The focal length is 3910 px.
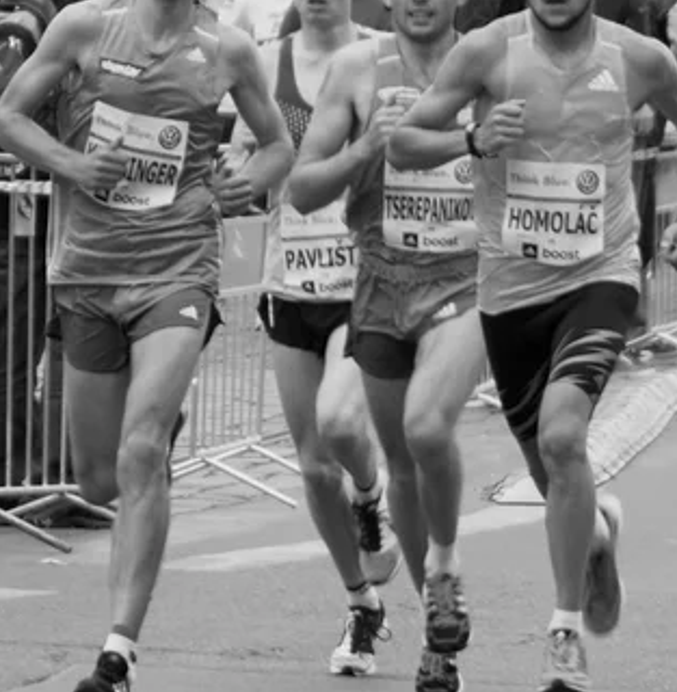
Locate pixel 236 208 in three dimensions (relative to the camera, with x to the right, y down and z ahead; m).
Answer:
(-0.24, -0.33, 9.37)

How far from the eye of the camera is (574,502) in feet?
29.4

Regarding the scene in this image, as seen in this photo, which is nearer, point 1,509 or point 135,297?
point 135,297

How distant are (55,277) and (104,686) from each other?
126 cm

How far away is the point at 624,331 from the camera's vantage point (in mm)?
9101

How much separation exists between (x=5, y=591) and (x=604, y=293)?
239cm

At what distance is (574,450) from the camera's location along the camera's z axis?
29.2 ft

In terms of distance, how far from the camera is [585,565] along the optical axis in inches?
354

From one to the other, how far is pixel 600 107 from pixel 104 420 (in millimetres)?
1388

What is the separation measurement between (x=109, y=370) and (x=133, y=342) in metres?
0.09

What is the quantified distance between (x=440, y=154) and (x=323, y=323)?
1097 mm

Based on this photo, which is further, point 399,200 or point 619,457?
point 619,457

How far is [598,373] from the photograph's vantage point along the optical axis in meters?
9.01

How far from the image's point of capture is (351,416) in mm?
9746

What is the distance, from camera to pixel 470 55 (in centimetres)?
920

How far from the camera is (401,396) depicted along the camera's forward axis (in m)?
9.53

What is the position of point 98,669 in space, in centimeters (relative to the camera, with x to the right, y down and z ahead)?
(-53, 71, 862)

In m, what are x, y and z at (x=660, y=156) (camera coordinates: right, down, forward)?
(1.38, -0.81, 16.70)

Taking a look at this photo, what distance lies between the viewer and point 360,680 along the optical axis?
31.0 feet

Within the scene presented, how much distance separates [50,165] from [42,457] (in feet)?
10.4
